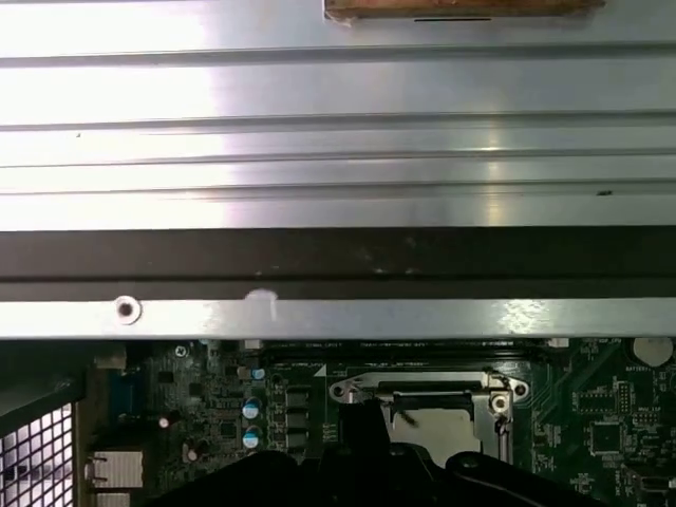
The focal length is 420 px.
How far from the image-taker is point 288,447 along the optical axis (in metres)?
0.212

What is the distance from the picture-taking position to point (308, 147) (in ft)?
0.808

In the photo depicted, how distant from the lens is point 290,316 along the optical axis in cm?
7.0

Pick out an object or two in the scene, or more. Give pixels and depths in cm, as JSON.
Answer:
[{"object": "cpu", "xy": [443, 429], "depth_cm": 20.9}]

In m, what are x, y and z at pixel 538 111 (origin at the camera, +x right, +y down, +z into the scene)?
(0.118, -0.086, 0.244)

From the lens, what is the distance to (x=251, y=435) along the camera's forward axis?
210 millimetres

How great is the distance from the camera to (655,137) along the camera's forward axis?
0.805ft

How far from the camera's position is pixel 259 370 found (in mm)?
210

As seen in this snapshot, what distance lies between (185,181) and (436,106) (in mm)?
154

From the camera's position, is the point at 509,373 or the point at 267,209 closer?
the point at 509,373

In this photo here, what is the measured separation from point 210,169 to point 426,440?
19.1 cm

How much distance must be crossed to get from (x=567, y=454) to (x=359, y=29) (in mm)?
259

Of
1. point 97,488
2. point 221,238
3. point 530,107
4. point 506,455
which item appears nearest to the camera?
point 221,238

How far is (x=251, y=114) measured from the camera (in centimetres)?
24.4

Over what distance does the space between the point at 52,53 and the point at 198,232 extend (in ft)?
0.830

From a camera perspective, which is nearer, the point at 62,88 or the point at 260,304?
the point at 260,304

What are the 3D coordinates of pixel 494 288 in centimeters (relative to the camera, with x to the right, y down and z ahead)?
(2.6, 0.5, 6.9)

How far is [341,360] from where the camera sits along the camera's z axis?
0.217 meters
